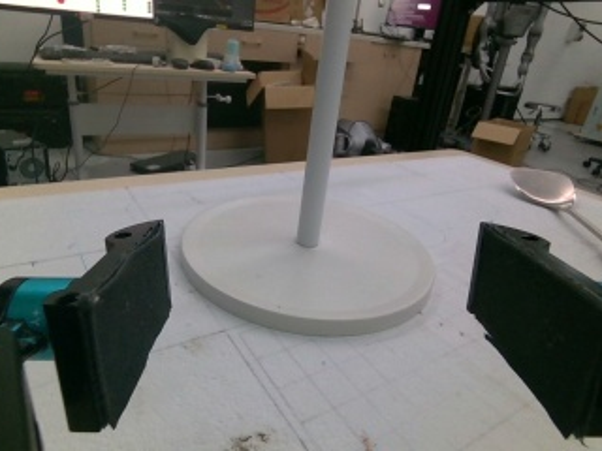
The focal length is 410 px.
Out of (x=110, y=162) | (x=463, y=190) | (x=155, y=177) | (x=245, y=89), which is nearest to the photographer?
(x=155, y=177)

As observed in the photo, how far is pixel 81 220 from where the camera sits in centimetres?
36.5

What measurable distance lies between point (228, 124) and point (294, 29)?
781 millimetres

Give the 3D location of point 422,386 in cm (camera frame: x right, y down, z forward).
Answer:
(6.9, 9.2, 23.6)

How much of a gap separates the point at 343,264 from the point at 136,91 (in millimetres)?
2344

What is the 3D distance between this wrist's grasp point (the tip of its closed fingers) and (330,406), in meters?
0.13

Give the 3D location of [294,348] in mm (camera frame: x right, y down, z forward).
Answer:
(-4, 75, 249)

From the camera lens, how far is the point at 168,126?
2051 millimetres

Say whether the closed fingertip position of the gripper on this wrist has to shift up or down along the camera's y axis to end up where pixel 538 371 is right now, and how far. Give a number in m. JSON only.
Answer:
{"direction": "down", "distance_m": 0.021}

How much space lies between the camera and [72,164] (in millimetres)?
2142

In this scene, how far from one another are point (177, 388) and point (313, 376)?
75mm

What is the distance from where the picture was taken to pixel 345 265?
0.32 m

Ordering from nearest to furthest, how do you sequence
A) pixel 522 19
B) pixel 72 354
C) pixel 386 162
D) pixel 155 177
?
pixel 72 354 < pixel 155 177 < pixel 386 162 < pixel 522 19

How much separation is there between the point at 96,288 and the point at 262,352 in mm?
189

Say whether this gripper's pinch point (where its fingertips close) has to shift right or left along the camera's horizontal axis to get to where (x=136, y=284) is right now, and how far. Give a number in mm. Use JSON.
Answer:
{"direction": "left", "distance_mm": 37}

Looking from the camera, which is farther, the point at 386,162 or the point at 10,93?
the point at 10,93

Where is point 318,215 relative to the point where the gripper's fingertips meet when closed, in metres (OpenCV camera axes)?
(0.010, -0.016, 0.220)

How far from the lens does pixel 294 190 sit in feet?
1.63

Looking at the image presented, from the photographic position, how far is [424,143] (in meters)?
1.63

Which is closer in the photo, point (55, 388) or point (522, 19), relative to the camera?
point (55, 388)

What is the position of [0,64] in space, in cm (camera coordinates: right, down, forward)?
(-189.0, -101.4, 245.9)

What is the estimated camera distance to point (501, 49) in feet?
11.01

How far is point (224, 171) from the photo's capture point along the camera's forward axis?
0.53m

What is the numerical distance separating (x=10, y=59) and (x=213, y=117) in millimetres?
1398

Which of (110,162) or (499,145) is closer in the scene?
(110,162)

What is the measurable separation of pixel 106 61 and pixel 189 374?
1.58 m

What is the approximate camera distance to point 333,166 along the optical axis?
0.61m
